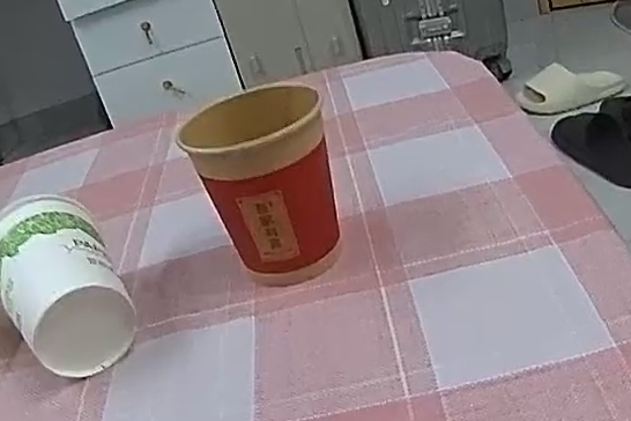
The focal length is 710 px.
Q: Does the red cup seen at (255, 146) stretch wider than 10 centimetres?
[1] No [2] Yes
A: 1
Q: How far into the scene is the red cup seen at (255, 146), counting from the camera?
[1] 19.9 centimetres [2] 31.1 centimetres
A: 2
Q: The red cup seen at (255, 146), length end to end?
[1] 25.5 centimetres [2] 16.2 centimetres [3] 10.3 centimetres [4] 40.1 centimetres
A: 3
